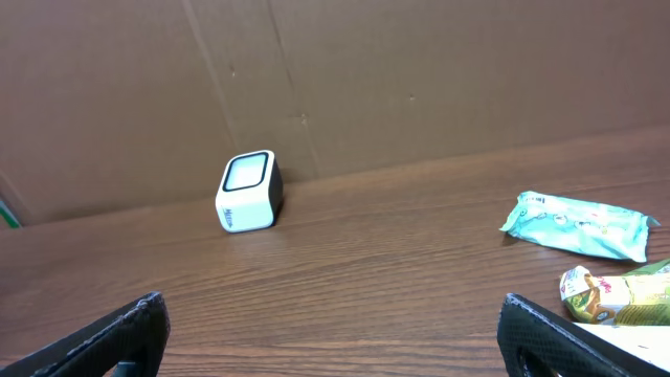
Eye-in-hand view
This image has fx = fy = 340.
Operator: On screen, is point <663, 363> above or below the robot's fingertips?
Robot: Below.
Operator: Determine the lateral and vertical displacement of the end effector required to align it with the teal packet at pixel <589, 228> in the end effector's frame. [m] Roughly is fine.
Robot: 0.24 meters to the right / 0.10 meters down.
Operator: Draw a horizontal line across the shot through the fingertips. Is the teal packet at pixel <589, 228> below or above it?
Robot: Above.
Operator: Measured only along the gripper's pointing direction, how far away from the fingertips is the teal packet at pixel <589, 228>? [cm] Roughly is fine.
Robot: 20 centimeters.
